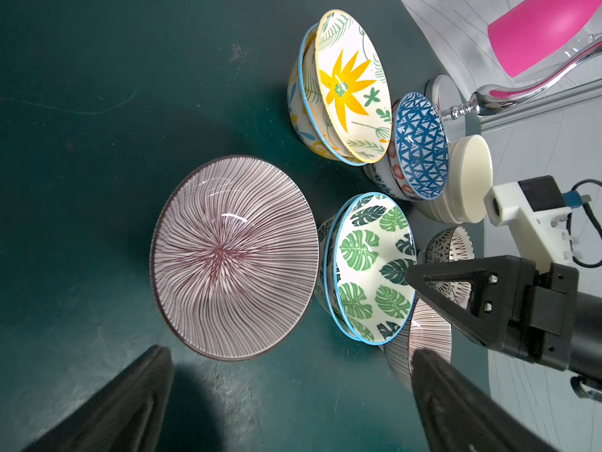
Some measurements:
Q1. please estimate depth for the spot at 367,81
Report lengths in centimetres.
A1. 26.1 centimetres.

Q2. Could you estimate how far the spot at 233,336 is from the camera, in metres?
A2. 0.155 metres.

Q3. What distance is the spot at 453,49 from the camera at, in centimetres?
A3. 55.4 centimetres.

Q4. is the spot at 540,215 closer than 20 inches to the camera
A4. Yes.

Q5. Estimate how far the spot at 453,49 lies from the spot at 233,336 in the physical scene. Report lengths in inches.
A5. 27.2 inches.

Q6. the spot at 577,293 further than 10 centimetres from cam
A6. Yes.

